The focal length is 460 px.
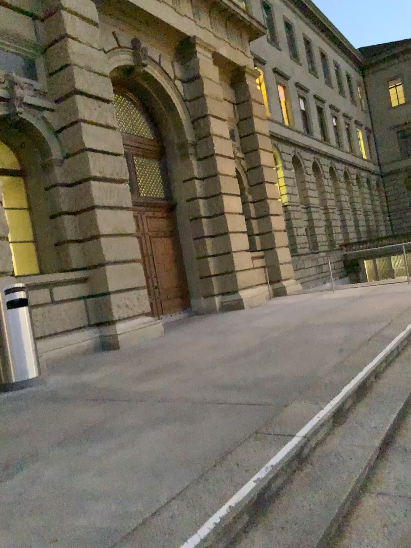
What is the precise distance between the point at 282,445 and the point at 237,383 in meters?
1.51

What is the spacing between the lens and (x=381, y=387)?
3.70 metres

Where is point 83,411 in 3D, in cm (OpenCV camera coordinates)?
(-105, 124, 394)

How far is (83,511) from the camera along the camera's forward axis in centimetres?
214

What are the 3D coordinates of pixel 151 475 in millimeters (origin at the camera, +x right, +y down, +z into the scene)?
(-278, 1096, 2412)

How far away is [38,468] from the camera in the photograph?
2744mm

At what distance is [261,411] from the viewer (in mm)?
3193

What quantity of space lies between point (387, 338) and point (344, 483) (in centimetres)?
276

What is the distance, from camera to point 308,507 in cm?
213

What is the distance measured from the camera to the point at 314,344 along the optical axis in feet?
16.1

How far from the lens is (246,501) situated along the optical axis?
6.73 feet

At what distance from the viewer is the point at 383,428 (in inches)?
116

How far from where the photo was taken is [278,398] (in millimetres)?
3410

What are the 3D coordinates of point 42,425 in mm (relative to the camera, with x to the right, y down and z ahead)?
(-1303, 1273, 3672)
